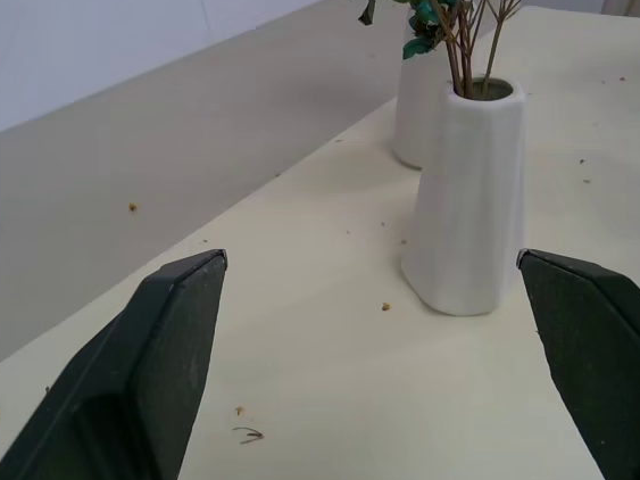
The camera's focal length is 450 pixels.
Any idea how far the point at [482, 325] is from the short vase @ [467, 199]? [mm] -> Around 94 millimetres, point to point.
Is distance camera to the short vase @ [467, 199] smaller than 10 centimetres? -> Nope.
